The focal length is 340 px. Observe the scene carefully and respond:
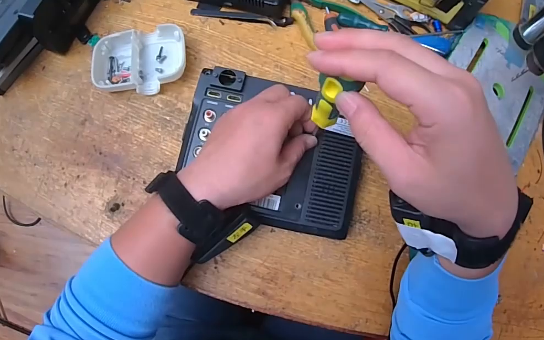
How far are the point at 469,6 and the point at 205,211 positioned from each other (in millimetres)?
412

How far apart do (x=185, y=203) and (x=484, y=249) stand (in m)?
0.218

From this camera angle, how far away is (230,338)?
1.758ft

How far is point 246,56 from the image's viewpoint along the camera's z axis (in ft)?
1.319

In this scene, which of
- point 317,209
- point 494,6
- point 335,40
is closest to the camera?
point 335,40

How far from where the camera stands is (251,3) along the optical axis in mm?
387

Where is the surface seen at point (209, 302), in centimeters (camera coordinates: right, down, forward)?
(-10.1, 21.9, 52.0)

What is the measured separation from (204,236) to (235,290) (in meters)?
0.125

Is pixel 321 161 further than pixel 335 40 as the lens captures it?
Yes

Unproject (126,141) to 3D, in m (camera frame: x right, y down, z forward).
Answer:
(-0.172, -0.031, 0.377)

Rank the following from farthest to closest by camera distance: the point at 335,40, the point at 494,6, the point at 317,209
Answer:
the point at 494,6, the point at 317,209, the point at 335,40

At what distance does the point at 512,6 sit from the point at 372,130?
0.559 m

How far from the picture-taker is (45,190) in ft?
1.185

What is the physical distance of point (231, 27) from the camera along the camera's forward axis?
408 millimetres

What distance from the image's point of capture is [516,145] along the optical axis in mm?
368

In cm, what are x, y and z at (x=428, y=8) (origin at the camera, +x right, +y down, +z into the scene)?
(22.4, -22.4, 40.5)

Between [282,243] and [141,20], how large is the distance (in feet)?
1.131

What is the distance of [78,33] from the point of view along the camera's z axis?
39.6cm

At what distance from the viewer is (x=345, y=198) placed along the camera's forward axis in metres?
0.344

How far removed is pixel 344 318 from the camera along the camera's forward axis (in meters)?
0.357

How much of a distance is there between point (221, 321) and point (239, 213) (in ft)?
1.077
